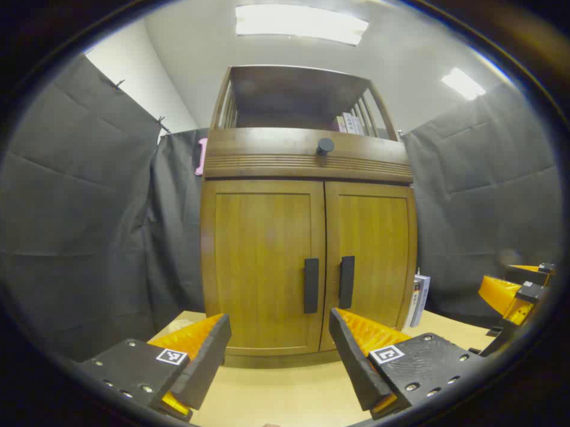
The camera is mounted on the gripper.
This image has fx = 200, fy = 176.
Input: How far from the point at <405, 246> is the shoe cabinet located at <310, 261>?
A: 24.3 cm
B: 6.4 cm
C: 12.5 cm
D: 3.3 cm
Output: A
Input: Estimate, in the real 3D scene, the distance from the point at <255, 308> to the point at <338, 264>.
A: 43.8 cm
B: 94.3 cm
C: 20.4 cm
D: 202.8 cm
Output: C
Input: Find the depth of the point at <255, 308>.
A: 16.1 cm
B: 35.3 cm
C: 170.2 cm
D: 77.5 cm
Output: B
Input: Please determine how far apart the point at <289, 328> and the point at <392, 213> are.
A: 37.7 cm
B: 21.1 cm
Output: A
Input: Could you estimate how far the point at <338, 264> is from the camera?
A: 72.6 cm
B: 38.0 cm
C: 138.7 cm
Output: B
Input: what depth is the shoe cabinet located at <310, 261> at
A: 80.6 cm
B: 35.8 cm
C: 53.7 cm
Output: B
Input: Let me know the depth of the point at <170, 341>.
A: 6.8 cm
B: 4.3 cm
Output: A
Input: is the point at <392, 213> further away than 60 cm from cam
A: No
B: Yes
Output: A
